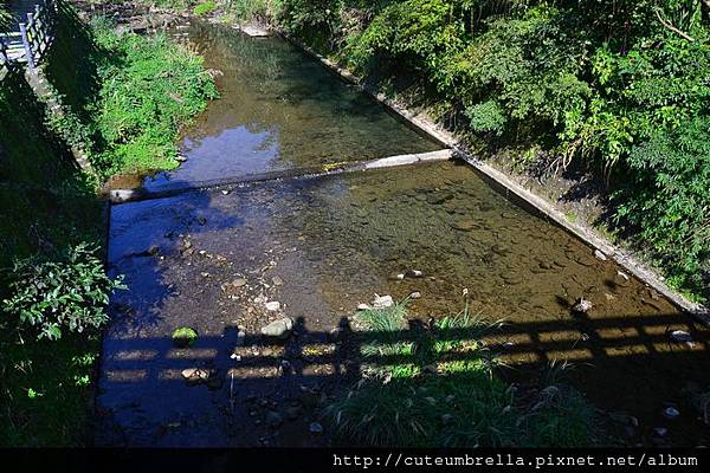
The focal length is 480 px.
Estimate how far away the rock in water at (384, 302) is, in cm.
889.1
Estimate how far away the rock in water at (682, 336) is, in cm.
791.8
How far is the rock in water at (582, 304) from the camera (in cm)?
855.5
